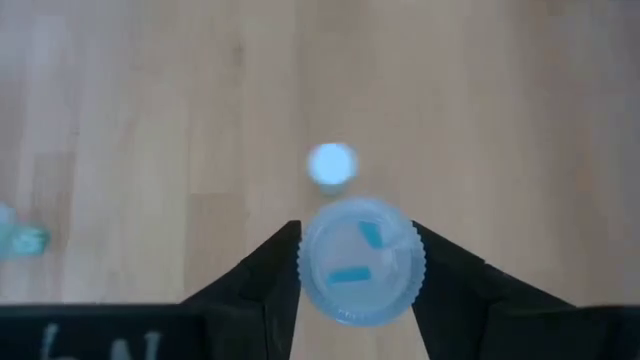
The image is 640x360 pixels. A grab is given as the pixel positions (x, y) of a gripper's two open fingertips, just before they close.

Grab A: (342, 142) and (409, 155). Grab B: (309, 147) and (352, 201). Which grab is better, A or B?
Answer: B

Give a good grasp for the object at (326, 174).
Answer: [[296, 172], [366, 175]]

